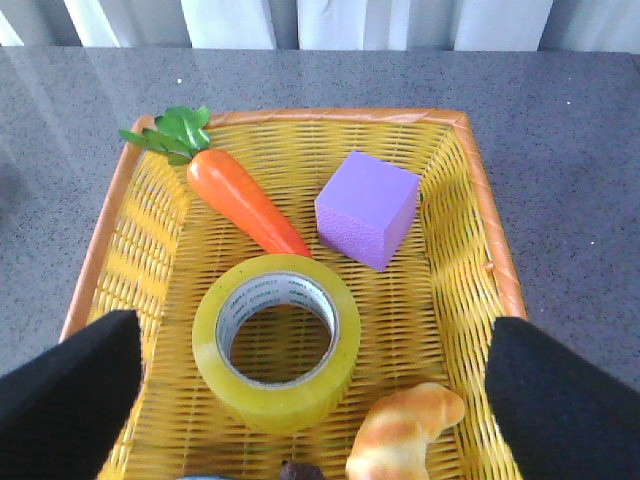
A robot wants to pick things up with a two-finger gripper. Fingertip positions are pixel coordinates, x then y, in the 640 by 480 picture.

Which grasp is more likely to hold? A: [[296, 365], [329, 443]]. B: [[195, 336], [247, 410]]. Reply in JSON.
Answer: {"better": "A", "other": "finger_hits_object"}

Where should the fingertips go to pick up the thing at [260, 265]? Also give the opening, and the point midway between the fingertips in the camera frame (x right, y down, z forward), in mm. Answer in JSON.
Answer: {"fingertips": [[186, 370], [247, 354]], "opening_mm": 43, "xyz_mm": [-69, 93, 344]}

